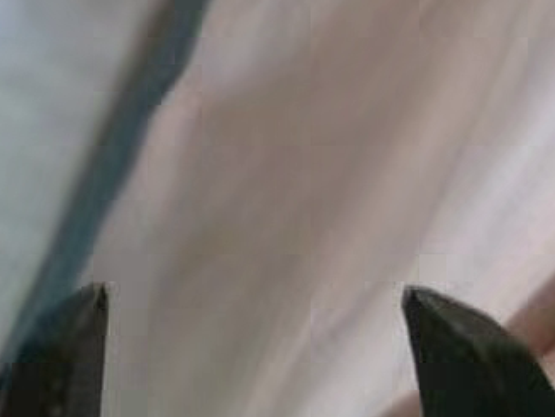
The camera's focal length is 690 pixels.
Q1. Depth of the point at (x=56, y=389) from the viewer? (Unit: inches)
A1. 3.0 in.

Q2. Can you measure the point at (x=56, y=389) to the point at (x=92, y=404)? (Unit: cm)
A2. Straight line: 1.5 cm.

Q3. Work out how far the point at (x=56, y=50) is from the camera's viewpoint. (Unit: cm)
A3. It's 51.0 cm away.

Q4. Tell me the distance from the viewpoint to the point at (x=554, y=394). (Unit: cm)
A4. Looks like 8.5 cm.

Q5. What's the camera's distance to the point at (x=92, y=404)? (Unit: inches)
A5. Looks like 3.5 in.

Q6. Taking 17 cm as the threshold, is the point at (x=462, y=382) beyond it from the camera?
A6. No.

